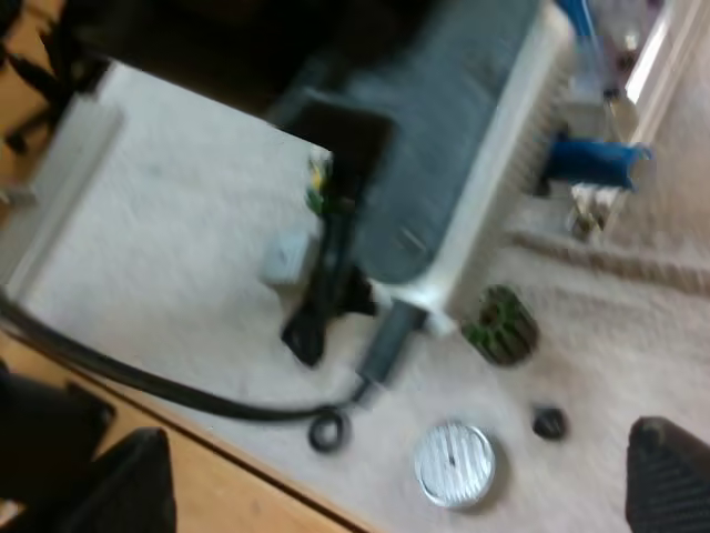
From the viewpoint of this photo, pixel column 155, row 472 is 9 cm away.
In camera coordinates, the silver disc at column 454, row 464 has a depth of 39 cm.
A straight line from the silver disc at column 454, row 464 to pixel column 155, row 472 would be 32 cm long.
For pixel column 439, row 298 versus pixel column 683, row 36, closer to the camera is pixel column 439, row 298.
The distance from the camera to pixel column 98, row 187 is 73 cm.
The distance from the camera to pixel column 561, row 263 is 44 cm.
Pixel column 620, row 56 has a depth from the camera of 41 cm.
